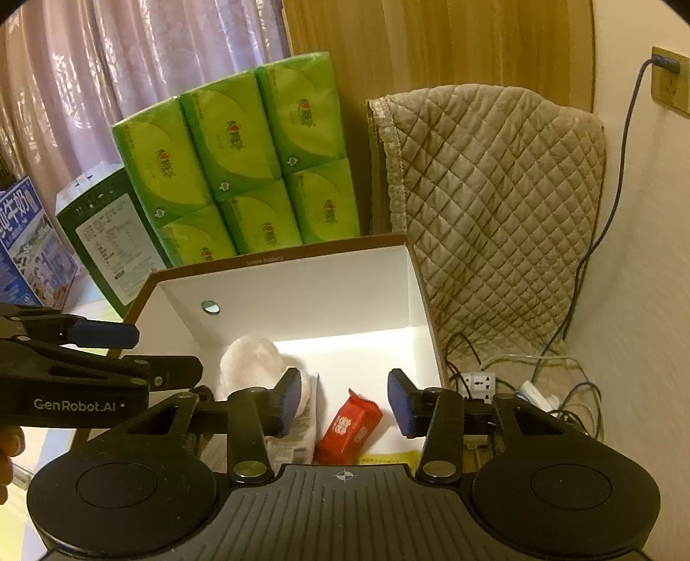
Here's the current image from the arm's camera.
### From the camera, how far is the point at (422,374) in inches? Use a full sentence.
The estimated depth of the point at (422,374) from the camera is 9.8 inches.

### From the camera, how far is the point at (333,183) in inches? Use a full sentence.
Along the camera's viewing axis, the point at (333,183) is 14.8 inches out.

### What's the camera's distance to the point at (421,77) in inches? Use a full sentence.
Seen from the camera, the point at (421,77) lies at a depth of 14.6 inches.

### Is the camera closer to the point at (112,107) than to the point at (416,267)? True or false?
False.

